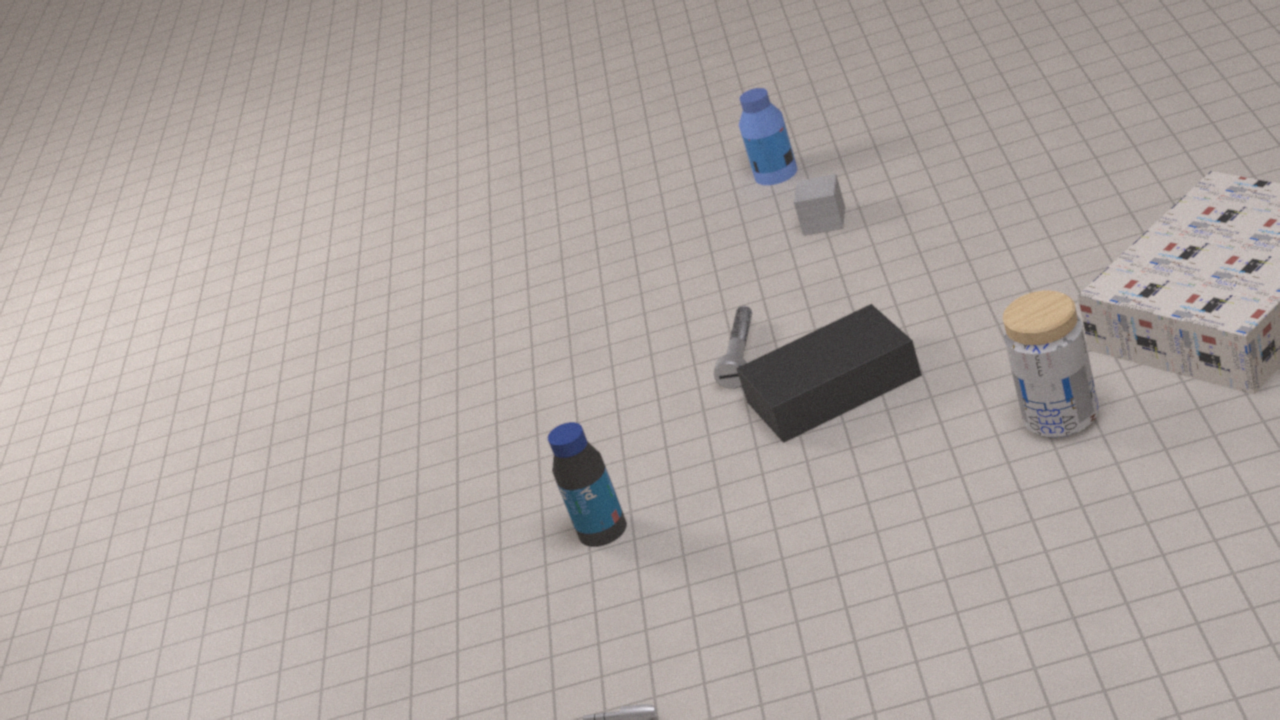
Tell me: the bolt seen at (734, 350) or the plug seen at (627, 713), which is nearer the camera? the plug
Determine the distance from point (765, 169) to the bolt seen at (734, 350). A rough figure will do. 1 foot
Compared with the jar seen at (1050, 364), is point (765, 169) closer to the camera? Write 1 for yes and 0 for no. 0
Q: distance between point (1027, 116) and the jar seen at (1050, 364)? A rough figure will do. 2 feet
